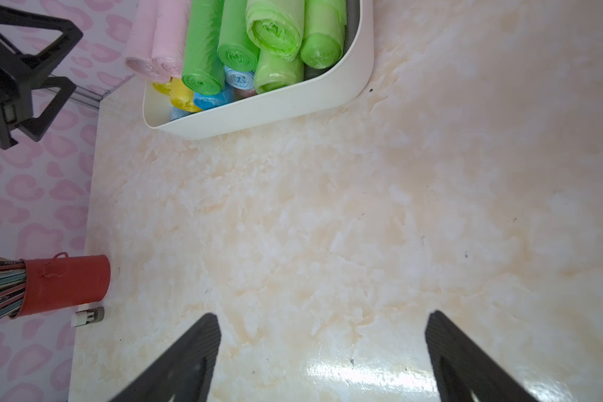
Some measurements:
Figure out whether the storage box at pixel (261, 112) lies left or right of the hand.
left

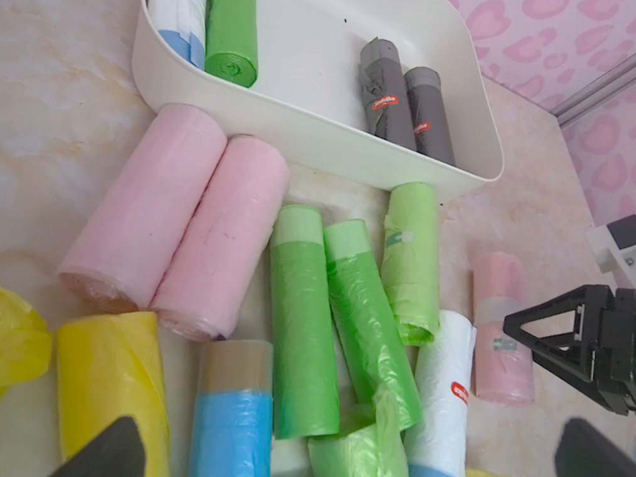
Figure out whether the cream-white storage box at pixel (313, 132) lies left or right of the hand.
left

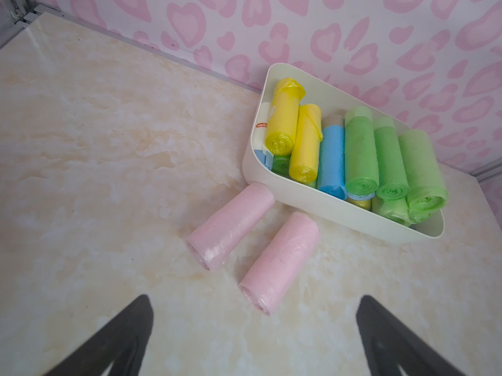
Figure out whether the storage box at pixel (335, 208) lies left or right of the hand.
right

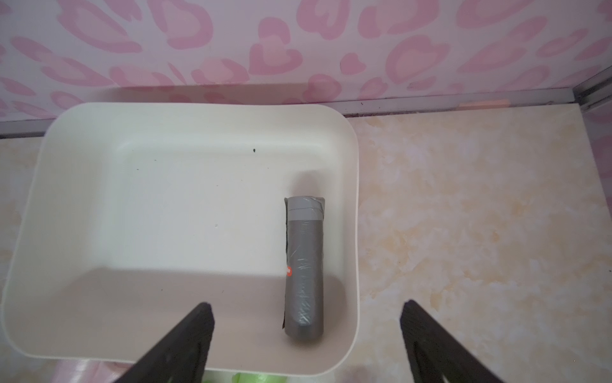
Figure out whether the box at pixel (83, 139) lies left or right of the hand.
left

